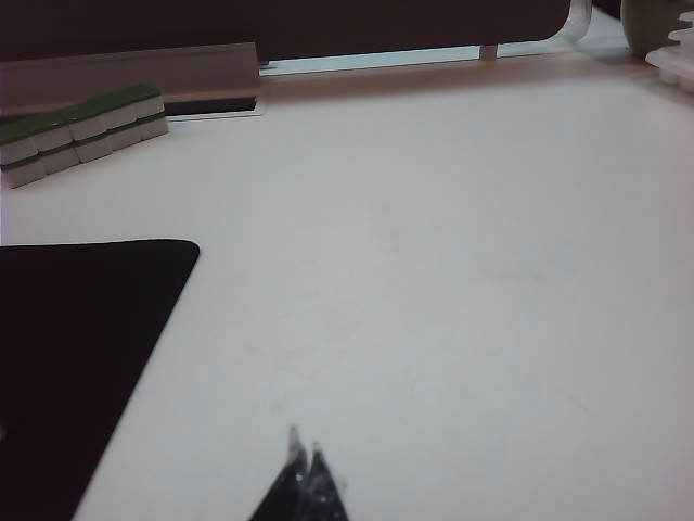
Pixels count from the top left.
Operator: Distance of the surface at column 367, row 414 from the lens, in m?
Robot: 0.237 metres
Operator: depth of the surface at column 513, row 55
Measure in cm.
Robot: 69.9 centimetres
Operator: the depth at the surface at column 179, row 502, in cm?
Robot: 20.7 centimetres
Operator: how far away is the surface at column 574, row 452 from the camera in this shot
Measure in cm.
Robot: 21.5 centimetres
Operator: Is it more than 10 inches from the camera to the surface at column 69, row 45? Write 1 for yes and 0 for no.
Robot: 1
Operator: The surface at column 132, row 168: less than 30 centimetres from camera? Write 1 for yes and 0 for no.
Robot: 0
